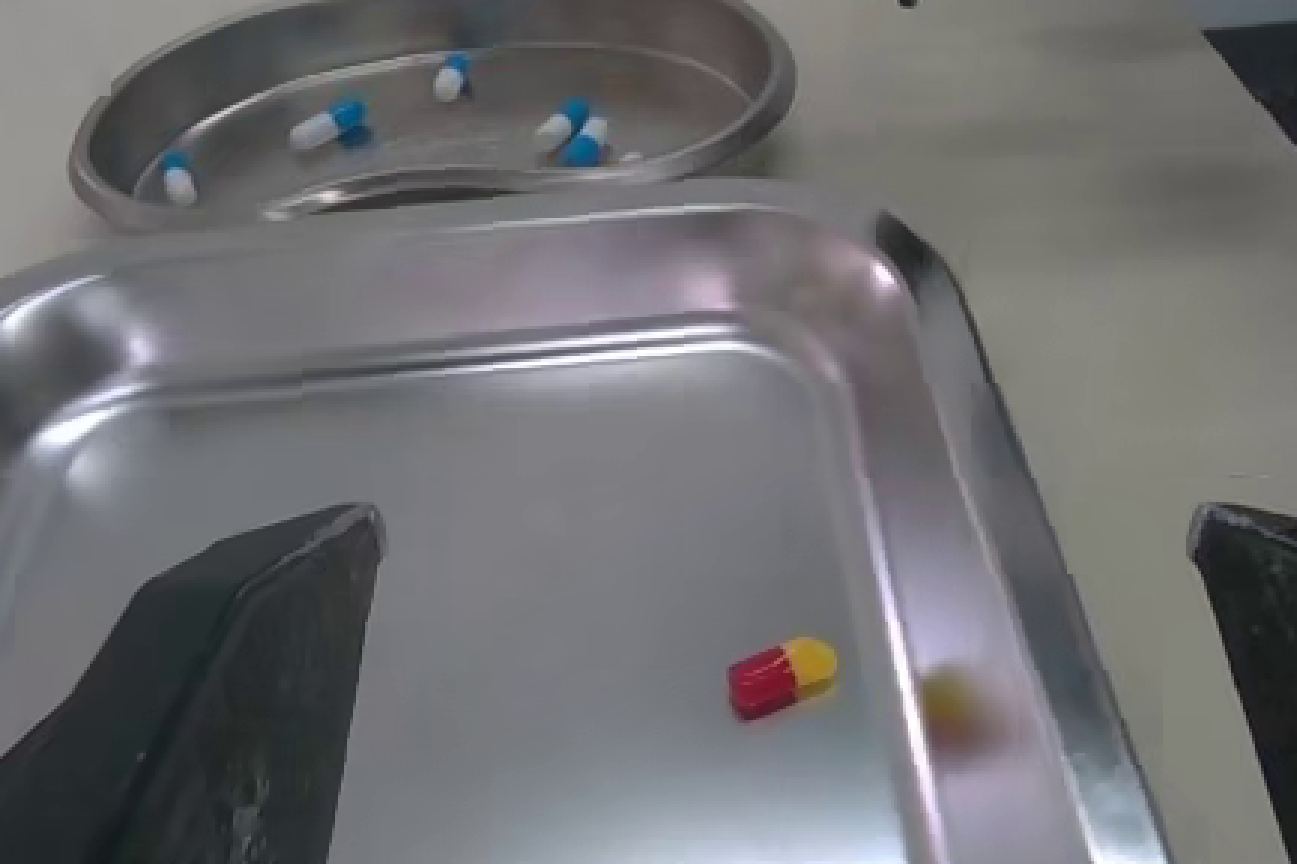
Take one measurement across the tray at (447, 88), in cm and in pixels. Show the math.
Physical size ≈ 17.9 cm
Endpoints: (83, 123), (791, 55)
Size in the image = √((791 - 83)² + (123 - 55)²) = 711 px
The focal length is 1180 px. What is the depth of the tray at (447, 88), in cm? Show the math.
Depth = focal length · physical size / size in the image = 1180 · 17.9 / 711 = 29.7 cm
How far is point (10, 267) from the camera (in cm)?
28.6
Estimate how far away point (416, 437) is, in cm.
23.7
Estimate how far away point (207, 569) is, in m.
0.078
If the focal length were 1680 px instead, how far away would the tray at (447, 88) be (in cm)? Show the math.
Depth = focal length · physical size / size in the image = 1680 · 17.9 / 711 = 42.3 cm
